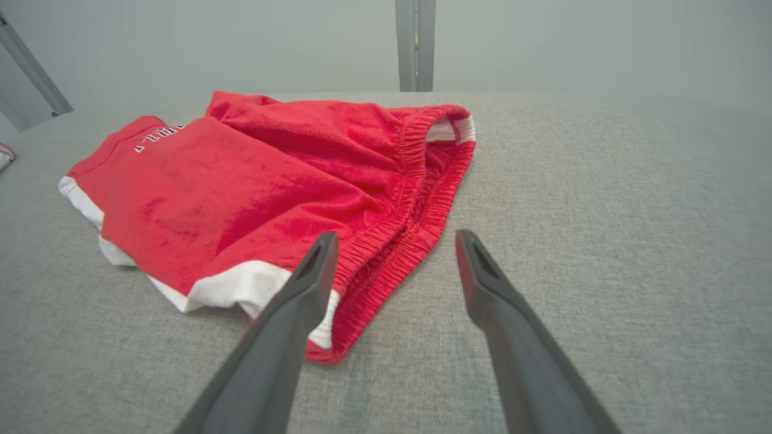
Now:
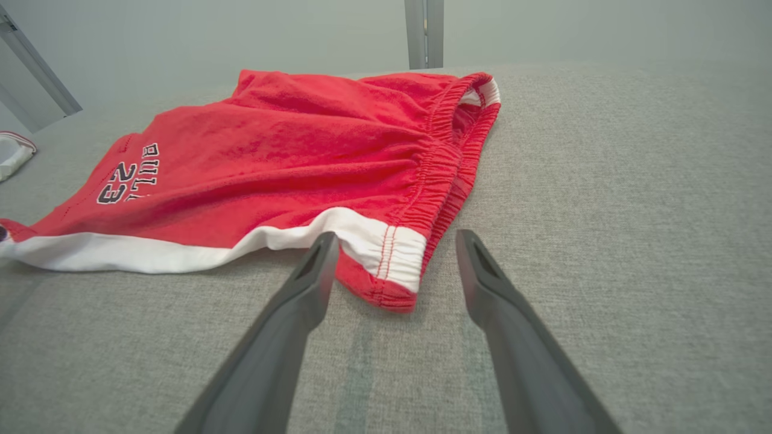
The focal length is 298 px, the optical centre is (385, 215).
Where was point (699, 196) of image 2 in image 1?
[652, 250]
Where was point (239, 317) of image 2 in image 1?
[189, 357]
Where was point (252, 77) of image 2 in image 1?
[223, 99]
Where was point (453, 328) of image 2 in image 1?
[394, 381]
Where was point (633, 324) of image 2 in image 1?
hidden
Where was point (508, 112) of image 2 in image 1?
[479, 149]
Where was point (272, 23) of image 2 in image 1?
[264, 32]
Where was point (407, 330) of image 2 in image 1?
[350, 380]
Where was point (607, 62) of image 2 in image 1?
[585, 97]
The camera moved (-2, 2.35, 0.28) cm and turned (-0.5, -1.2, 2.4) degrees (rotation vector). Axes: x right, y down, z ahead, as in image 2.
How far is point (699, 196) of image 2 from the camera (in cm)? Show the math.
In image 1: (652, 250)
Lens distortion: too large to triangulate
Estimated depth: about 16.5 cm
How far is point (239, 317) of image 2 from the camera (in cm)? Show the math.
In image 1: (189, 357)
Lens distortion: small
With the camera's turn undone = (189, 357) rotated by (0.5, 1.2, -2.4) degrees = (205, 360)
Shift in y = 360 - 317 = 43 px
Pixels from centre = 360 - 215 = 145 px
Depth = (focal length * move down - pixels from centre * move ahead) / shift = (298 * 2.35 - 145 * 0.28) / 43 = (700.3 - 40.6) / 43 = 659.7 / 43 = 15.3 cm
